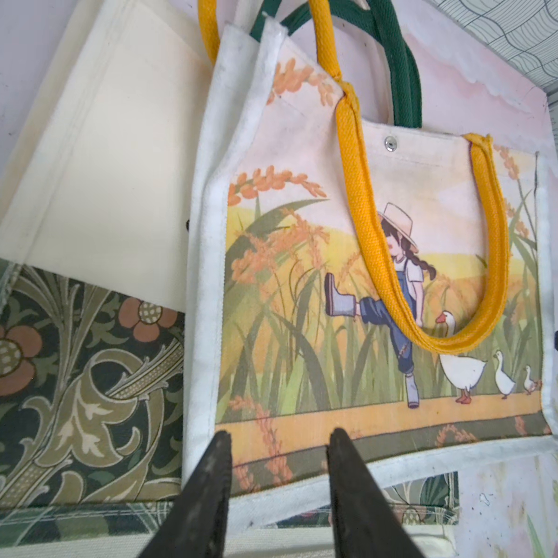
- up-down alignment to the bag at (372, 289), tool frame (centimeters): down: 2.1
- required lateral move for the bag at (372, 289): right
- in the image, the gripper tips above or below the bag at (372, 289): below
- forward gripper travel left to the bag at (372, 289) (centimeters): 12.7
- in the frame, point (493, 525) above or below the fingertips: below
